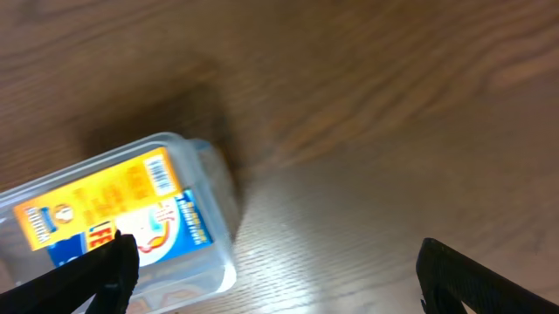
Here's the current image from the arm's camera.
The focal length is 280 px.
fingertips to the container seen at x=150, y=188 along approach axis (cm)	11.4
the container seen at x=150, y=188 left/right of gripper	left
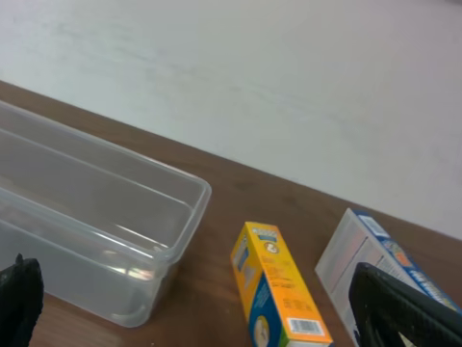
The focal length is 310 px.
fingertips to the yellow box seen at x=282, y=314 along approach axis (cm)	10.8
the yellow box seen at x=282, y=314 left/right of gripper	right
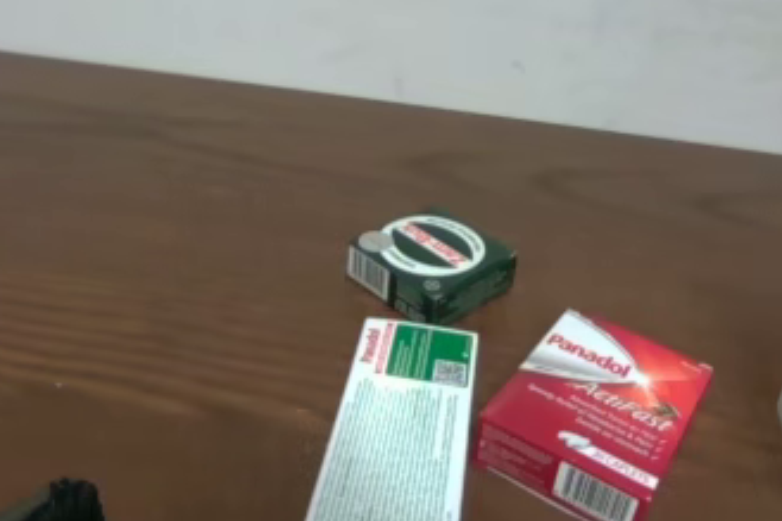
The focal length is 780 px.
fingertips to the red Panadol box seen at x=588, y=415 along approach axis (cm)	17.0
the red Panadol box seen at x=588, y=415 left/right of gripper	right
